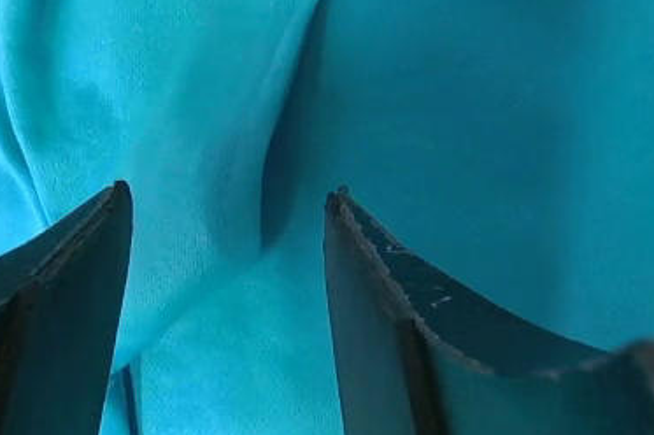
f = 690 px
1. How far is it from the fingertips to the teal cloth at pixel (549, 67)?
about 3.0 inches
